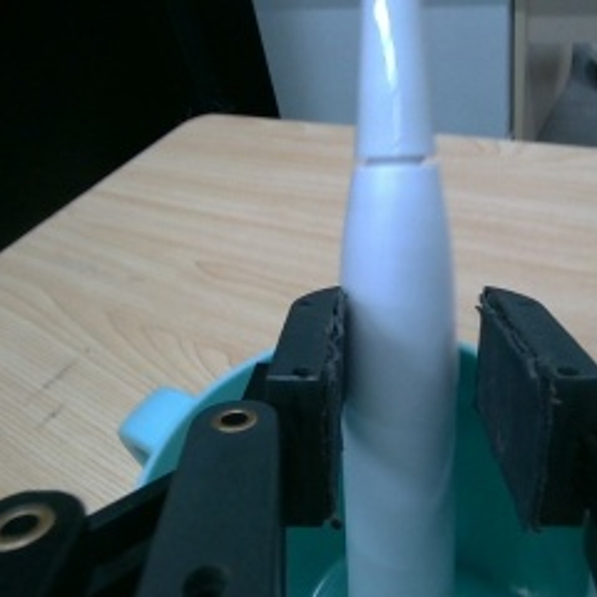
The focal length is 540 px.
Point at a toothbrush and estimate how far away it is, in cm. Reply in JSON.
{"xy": [399, 414], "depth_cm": 9.3}
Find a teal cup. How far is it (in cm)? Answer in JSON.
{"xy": [493, 550], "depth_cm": 16.9}
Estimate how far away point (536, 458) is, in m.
0.075
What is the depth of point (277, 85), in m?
1.439
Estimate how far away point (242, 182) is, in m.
0.398
